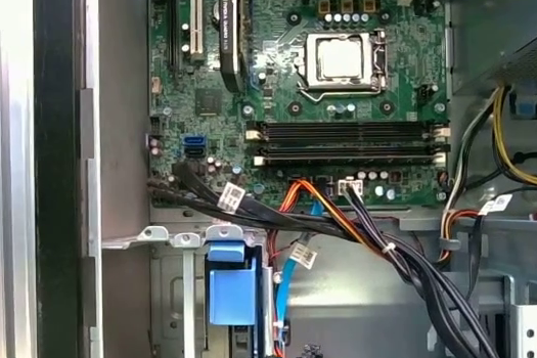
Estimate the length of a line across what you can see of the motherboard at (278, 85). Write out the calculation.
Real size ≈ 24.2 cm
Endpoints: (149, 85), (445, 85)
Apparent size = 445 - 149 = 296 px
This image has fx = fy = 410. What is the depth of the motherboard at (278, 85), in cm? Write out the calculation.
Distance from the camera = focal length * real size / apparent size = 410 * 24.2 / 296 = 33.5 cm
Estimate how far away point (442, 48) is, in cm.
33.1
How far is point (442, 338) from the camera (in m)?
0.230
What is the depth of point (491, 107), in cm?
31.9
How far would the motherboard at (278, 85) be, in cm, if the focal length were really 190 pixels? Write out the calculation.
Distance from the camera = focal length * real size / apparent size = 190 * 24.2 / 296 = 15.5 cm
